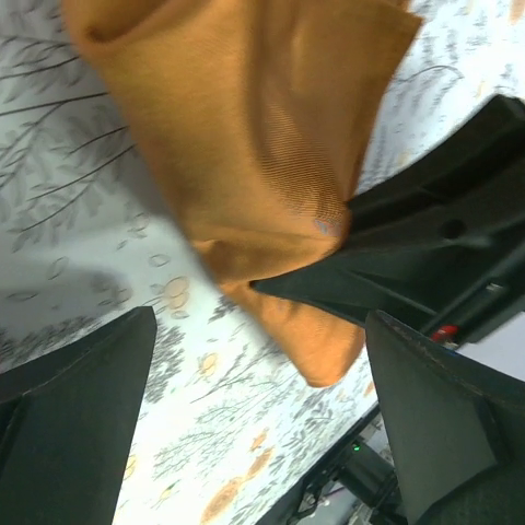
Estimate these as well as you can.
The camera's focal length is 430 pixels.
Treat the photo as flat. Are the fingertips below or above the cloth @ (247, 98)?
below

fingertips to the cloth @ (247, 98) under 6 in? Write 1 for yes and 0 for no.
1

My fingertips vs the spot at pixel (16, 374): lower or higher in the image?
higher

